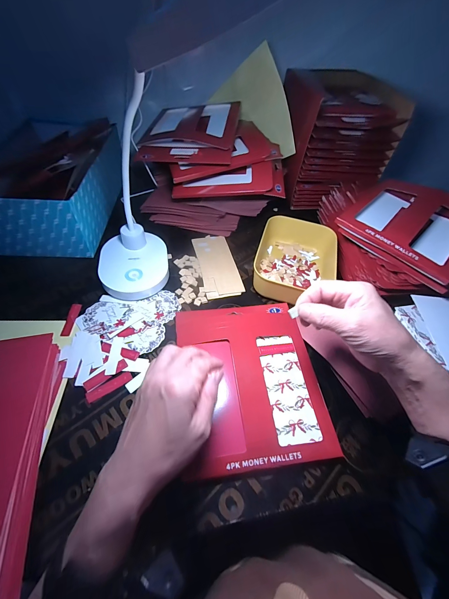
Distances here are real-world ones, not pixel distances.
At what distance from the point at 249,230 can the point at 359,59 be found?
0.689m

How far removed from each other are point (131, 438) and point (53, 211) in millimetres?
394

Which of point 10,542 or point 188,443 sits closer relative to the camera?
point 188,443

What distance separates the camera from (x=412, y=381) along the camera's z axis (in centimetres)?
24.3

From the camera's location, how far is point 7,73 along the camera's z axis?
0.538 meters

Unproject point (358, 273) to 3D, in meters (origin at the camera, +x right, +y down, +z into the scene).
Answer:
(0.250, -0.048, 0.486)

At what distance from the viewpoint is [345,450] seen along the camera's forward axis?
12.98 inches

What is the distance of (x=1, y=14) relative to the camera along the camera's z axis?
50.7cm

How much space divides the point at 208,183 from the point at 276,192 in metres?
0.144

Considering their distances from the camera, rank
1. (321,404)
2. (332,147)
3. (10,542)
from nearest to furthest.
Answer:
(10,542) < (321,404) < (332,147)

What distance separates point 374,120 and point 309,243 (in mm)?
323

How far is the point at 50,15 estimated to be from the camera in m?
0.559

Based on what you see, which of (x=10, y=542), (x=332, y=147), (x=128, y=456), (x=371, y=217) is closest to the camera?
(x=128, y=456)

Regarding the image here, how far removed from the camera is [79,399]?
1.122ft

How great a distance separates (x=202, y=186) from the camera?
0.557 metres

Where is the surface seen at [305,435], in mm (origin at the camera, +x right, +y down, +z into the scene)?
(101, 169, 323)

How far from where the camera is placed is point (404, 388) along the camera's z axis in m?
0.257

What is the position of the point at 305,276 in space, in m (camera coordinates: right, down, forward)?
(0.157, -0.044, 0.503)

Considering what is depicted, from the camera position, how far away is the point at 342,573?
245mm

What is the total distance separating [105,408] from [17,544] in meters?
0.132

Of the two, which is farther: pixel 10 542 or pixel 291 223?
pixel 291 223

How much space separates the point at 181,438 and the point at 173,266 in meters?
0.352

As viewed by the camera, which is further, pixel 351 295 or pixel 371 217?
pixel 371 217
